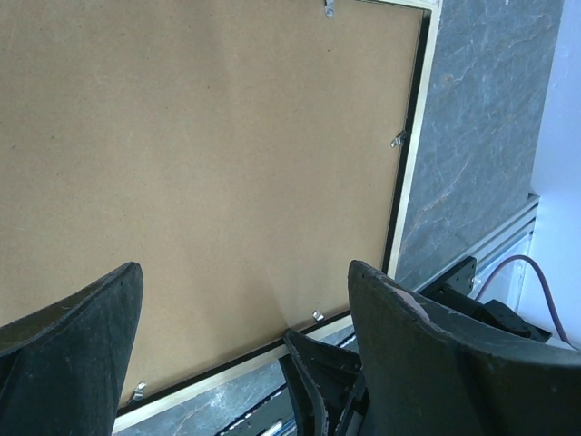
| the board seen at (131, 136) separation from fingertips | 149 millimeters. |
